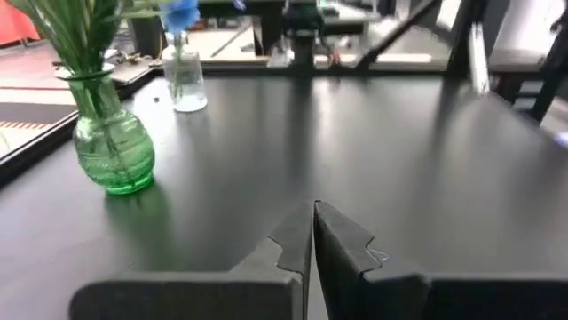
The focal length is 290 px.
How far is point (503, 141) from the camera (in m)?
0.389
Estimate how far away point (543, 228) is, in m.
0.263
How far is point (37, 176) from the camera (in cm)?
36.4
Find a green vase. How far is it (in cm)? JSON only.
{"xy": [111, 138], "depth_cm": 29.3}
